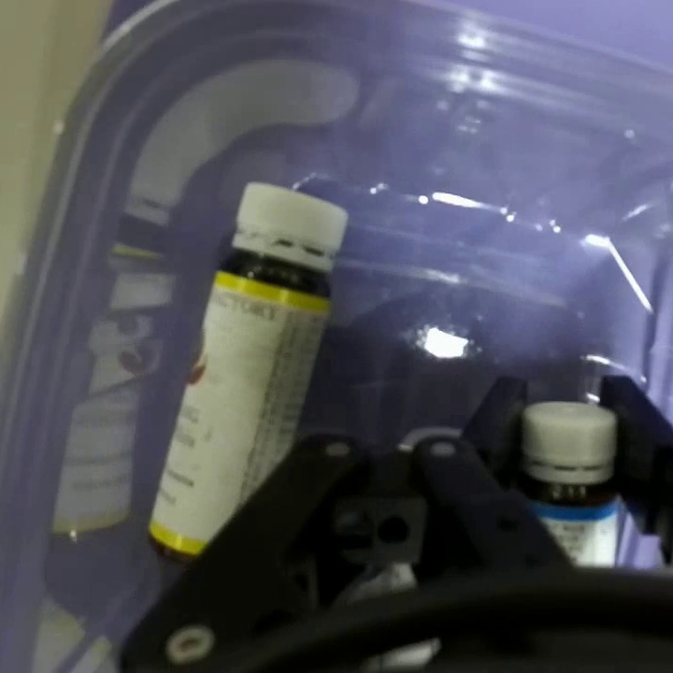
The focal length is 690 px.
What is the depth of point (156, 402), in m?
0.16
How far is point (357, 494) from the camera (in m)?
0.11
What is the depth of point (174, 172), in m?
0.15
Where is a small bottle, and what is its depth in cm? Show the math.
Location: (267, 307)
Endpoints: (195, 364), (305, 393)
Span in the image = √((305 − 195)² + (393 − 364)²) = 114 px
Real span ≈ 2.4 cm
Distance from the camera = focal length × real span ÷ span in the image = 690 × 2.4 ÷ 114 = 14.5 cm
